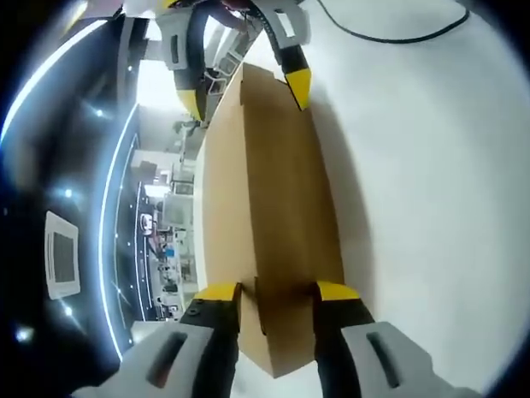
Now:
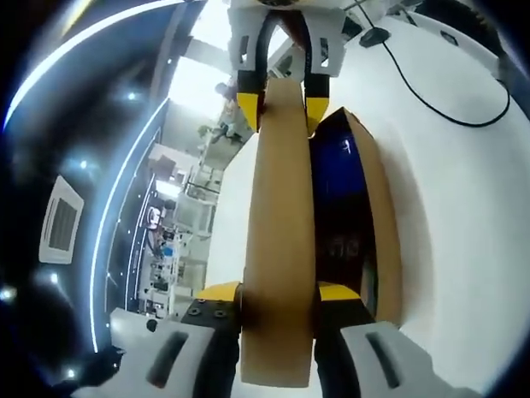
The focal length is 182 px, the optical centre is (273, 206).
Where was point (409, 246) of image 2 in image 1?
[347, 220]
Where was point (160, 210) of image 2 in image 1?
[151, 214]
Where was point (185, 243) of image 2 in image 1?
[181, 241]
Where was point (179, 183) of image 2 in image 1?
[165, 183]
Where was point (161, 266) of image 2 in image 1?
[167, 268]
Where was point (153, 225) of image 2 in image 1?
[148, 231]
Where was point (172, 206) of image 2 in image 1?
[161, 208]
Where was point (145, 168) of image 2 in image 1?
[130, 177]
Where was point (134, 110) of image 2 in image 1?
[106, 125]
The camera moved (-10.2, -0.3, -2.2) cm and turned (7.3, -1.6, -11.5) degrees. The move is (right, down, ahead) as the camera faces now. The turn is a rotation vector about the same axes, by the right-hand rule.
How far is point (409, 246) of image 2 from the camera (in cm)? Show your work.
In image 1: (347, 220)
Lens distortion: too large to triangulate
Depth by eye ≈ 17.6 cm
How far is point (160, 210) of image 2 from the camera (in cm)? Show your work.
In image 1: (151, 214)
Lens distortion: too large to triangulate
Depth by eye ≈ 287.2 cm
